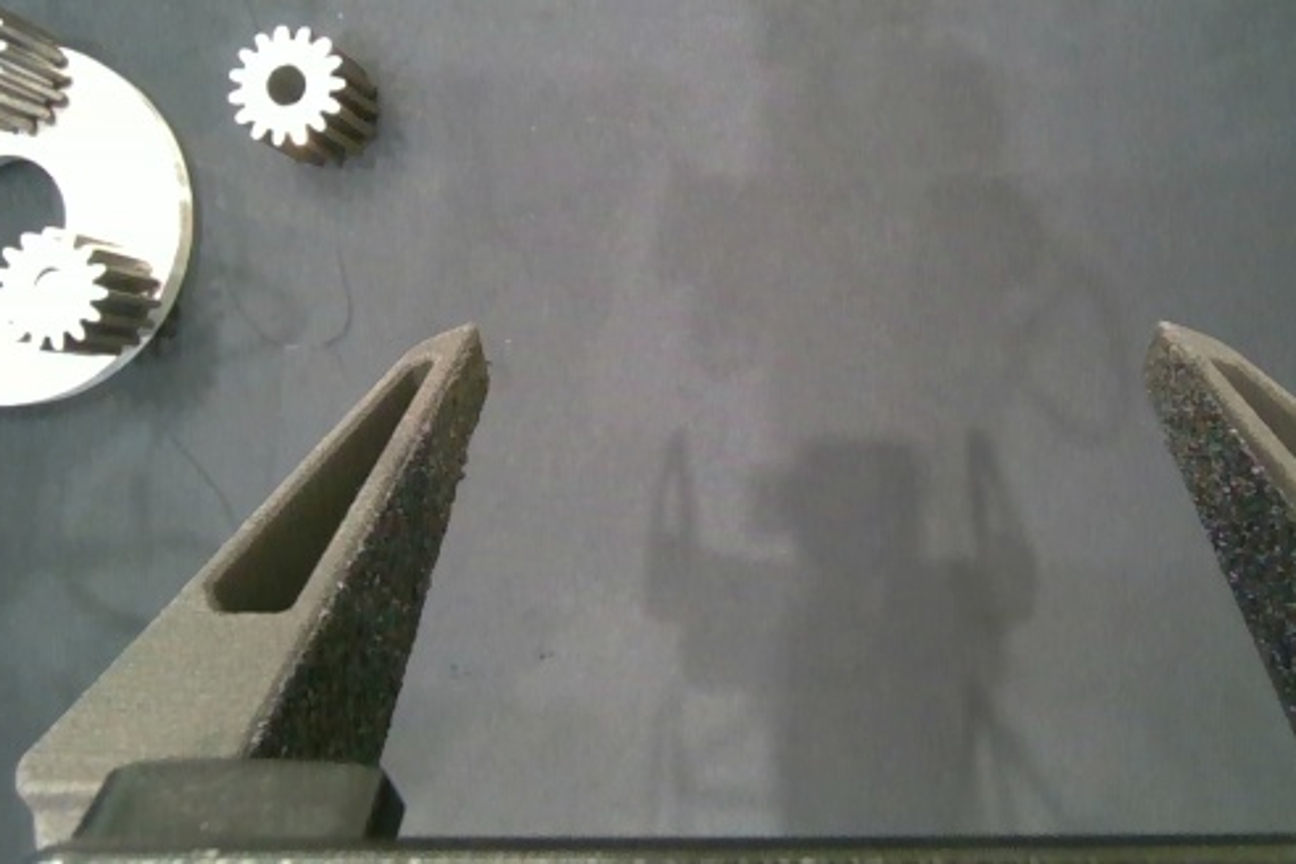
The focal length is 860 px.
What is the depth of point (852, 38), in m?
0.305
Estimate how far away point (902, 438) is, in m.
0.297
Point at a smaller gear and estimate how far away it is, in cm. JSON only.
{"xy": [77, 288], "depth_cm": 28.6}
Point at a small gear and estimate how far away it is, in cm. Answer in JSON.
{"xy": [306, 96], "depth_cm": 29.3}
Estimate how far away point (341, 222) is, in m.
0.318
